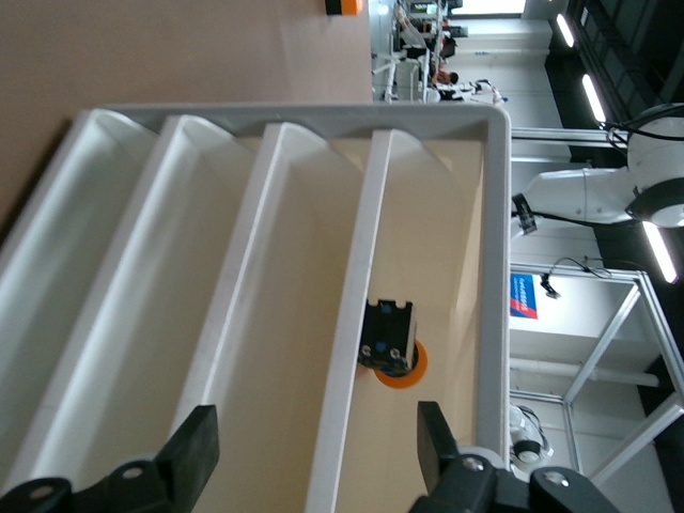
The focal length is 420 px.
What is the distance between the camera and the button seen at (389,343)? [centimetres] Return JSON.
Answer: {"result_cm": 22.0}
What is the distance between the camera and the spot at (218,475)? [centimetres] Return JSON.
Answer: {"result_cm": 20.5}
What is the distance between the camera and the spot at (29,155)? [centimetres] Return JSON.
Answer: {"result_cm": 25.4}
